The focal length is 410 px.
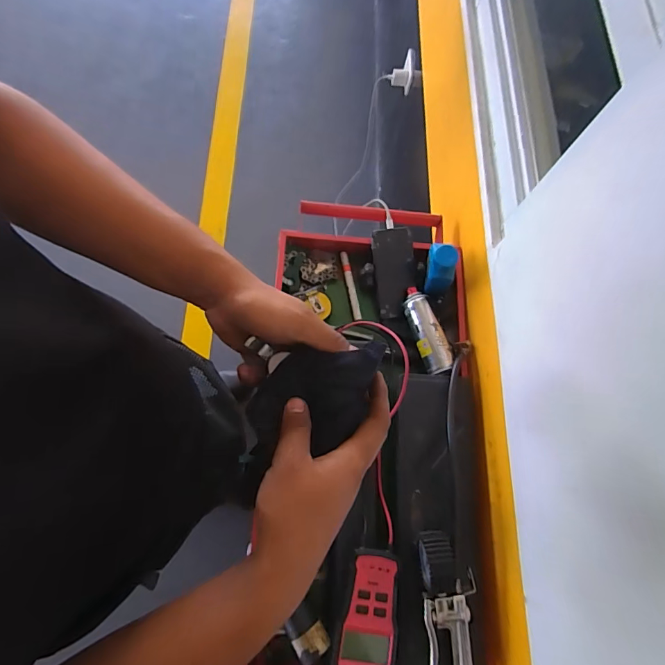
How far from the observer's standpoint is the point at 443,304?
753 mm

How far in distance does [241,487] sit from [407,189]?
1404 mm

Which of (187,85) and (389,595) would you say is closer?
(389,595)

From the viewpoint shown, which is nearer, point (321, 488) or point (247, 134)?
point (321, 488)

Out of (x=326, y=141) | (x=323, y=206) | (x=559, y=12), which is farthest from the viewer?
(x=326, y=141)

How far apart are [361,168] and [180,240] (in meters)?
1.52

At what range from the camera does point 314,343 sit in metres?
0.33

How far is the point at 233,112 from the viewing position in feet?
5.88

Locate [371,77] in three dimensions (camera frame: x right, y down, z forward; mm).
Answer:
(162, -1075, 1729)

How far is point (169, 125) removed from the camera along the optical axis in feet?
6.02

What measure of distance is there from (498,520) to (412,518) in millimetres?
135

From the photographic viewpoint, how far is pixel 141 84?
1.86 meters

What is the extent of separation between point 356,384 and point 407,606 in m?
0.40

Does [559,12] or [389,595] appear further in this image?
[559,12]

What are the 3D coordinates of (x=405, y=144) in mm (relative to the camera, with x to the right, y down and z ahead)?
(279, -724, 1577)

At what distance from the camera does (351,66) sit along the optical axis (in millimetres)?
1828

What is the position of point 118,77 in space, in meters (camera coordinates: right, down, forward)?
(-0.996, -1.187, 1.909)

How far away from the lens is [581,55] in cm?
107.3

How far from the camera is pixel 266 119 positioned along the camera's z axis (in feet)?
5.82

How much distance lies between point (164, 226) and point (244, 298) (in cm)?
8.6

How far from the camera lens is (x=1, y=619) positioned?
12.50 inches

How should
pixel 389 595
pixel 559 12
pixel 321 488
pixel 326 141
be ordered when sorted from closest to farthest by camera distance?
pixel 321 488 → pixel 389 595 → pixel 559 12 → pixel 326 141

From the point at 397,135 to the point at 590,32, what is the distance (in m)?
0.68
